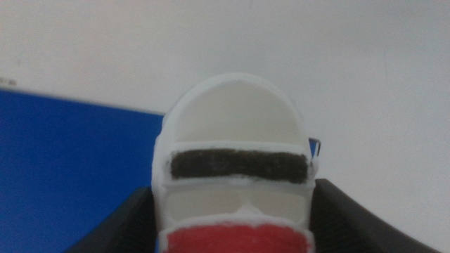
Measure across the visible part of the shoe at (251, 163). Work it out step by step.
Actual span ~ 11.4 cm
Edges: (152, 163), (317, 163)
Span in the image = 317 - 152 = 165 px
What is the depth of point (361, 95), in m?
0.240
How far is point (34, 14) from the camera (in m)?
0.194
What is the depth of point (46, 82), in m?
0.196
